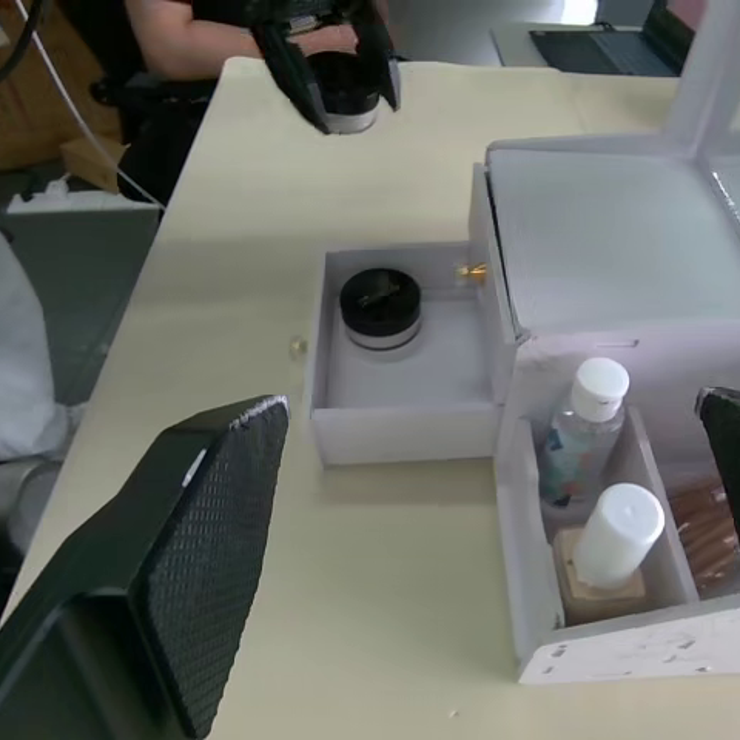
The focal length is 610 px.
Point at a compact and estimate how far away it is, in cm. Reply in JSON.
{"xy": [381, 299], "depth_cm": 38.6}
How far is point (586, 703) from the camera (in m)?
0.28
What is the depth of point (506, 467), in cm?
33.1
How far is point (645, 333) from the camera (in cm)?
26.9
